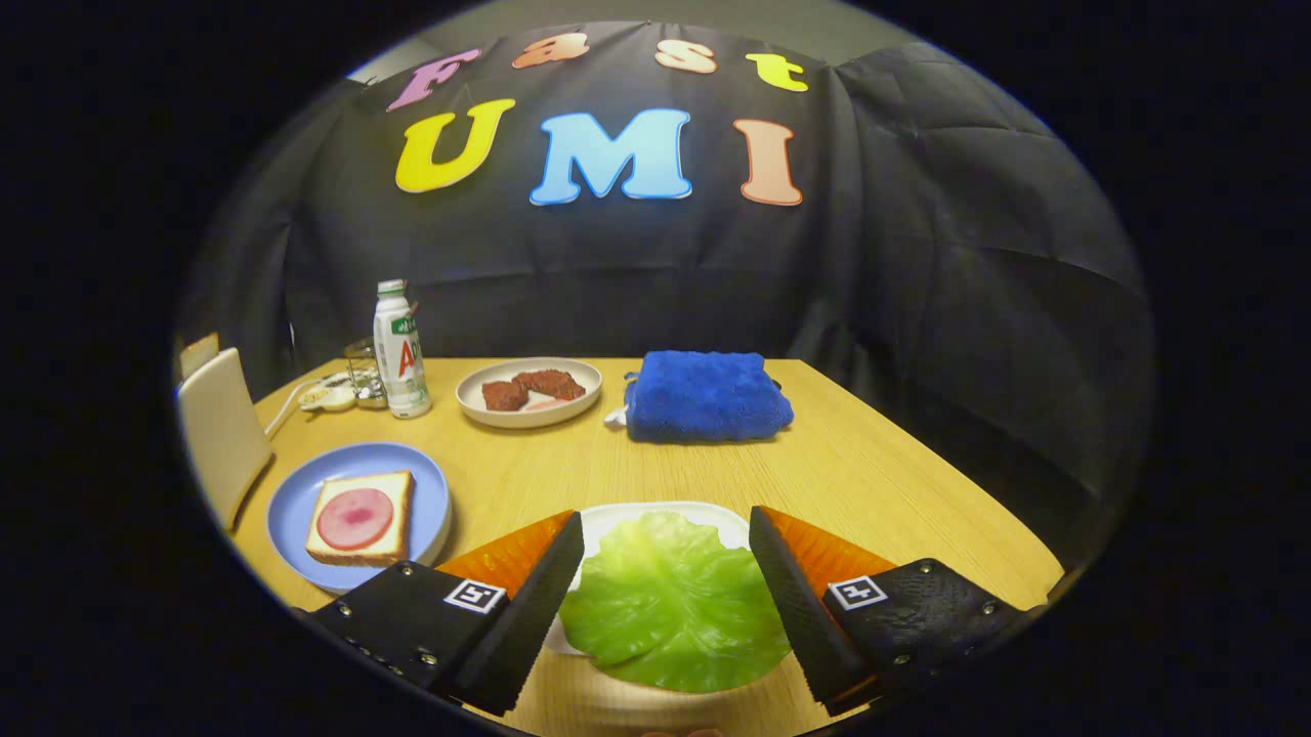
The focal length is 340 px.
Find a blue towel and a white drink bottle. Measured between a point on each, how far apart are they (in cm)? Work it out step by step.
Blue towel: pixel (703, 395), depth ≈ 37.2 cm
White drink bottle: pixel (397, 351), depth ≈ 33.7 cm
Gap in the image plane ≈ 39.9 cm
Depth gap = 37.2 - 33.7 = 3.5 cm
Straight-line distance = √(gap in the image plane² + depth gap²) = √(39.9² + 3.5²) = 40.1 cm
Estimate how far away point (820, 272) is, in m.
0.75
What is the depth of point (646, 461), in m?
0.34
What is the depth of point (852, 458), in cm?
34.0
